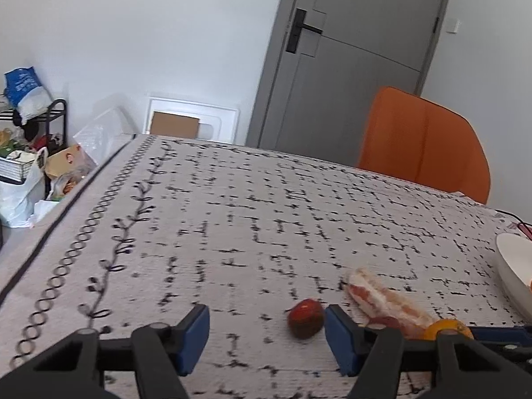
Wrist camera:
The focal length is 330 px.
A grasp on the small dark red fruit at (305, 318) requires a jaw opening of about 2.5cm.
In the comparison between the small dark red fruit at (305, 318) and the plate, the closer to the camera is the small dark red fruit.
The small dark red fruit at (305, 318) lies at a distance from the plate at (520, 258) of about 36.9cm.
